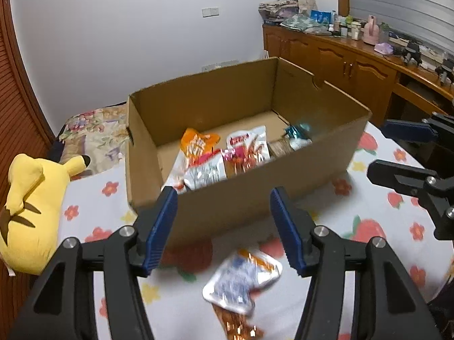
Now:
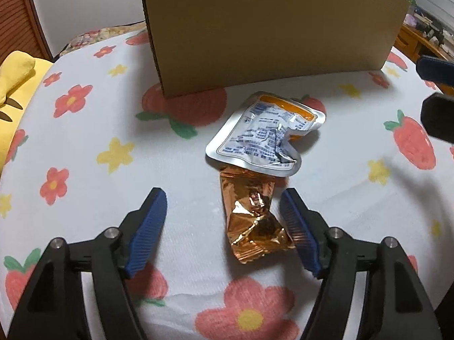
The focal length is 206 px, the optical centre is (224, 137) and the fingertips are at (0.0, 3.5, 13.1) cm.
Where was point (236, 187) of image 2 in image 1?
[224, 314]
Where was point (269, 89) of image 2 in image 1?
[244, 236]
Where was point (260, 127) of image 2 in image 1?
[234, 282]
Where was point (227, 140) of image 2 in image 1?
[215, 287]
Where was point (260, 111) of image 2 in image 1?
[237, 265]
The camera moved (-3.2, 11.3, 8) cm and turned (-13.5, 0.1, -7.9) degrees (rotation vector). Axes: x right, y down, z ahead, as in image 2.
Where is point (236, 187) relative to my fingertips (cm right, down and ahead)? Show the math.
In image 1: (224, 314)
Lens distortion: too large to triangulate
Depth ~ 11.7 cm
Right of the camera = (x - centre x) * depth / focal length = (236 - 224) * 11.7 / 206 = 0.7 cm
Down from the camera = (y - centre y) * depth / focal length = (187 - 137) * 11.7 / 206 = 2.8 cm
Offset = (right, down, depth) - fingertips = (0.7, 2.8, 11.7) - (0.0, 3.5, 13.1) = (0.7, -0.7, -1.4) cm
Between the fingers? yes
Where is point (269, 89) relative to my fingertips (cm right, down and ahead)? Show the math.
In image 1: (244, 236)
Lens distortion: too large to triangulate
Depth ~ 18.6 cm
Right of the camera ~ 4.2 cm
Down from the camera ~ -4.5 cm
Offset = (right, down, depth) - fingertips = (4.2, -4.5, 18.6) - (0.0, 3.5, 13.1) = (4.2, -8.0, 5.5) cm
Between the fingers? no
